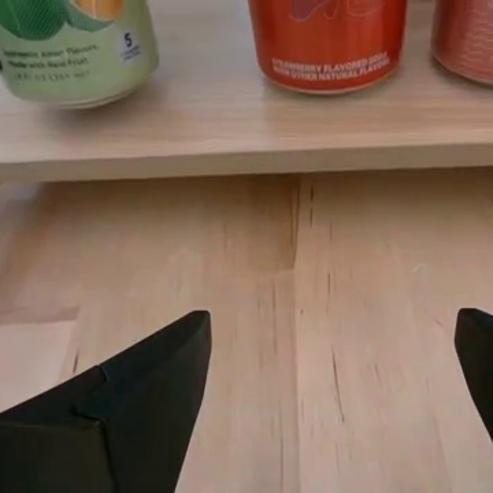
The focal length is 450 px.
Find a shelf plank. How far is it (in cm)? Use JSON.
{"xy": [207, 122], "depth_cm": 19.1}
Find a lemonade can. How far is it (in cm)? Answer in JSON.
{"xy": [70, 47], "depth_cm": 16.7}
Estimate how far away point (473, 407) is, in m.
0.15
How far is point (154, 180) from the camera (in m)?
0.23
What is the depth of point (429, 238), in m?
0.19
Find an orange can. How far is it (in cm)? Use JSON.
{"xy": [329, 41], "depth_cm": 17.2}
